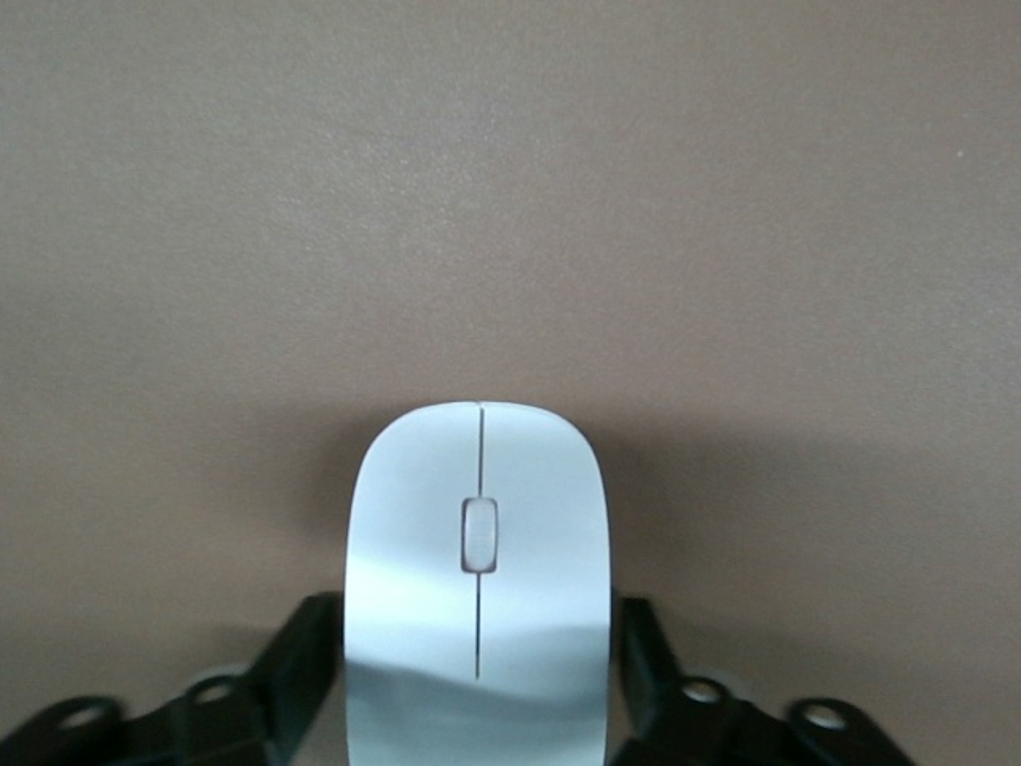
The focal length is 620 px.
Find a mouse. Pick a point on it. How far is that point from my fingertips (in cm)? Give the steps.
Where the fingertips would meet: pixel (476, 623), depth ≈ 16.4 cm
Mouse: pixel (476, 567), depth ≈ 13.5 cm
Forward = object depth - fingertip depth = 13.5 - 16.4 = -2.9 cm
Right of the fingertips ≈ 0.2 cm
Down from the fingertips ≈ -2.4 cm
Straight-line distance = √(forward² + right² + down²) = √((-2.9)² + 0.2² + (-2.4)²) = 3.8 cm
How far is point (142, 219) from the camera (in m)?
0.142
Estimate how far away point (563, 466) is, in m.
0.142
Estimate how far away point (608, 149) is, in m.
0.144
